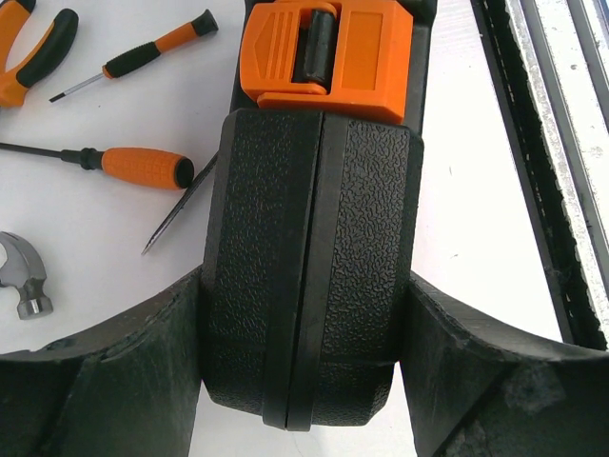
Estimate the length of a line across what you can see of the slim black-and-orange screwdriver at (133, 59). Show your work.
True span ≈ 14.5 cm
Edges: (50, 101), (214, 19)
Span in pixels = √((214 - 50)² + (101 - 19)²) = 183 px
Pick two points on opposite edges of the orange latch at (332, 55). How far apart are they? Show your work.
True span ≈ 5.3 cm
Edges: (242, 47), (409, 63)
Span in pixels = √((409 - 242)² + (63 - 47)²) = 168 px
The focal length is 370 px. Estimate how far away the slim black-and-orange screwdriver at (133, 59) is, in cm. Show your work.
Depth = focal length × true span / span in pixels = 370 × 14.5 / 183 = 29.3 cm
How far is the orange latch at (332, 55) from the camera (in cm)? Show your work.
Depth = focal length × true span / span in pixels = 370 × 5.3 / 168 = 11.7 cm
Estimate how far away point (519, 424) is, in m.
0.062
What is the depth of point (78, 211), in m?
0.279
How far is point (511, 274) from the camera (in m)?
0.240
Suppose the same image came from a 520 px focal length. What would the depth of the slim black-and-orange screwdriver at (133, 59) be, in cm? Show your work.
Depth = focal length × true span / span in pixels = 520 × 14.5 / 183 = 41.2 cm
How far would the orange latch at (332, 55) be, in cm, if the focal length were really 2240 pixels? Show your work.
Depth = focal length × true span / span in pixels = 2240 × 5.3 / 168 = 70.7 cm
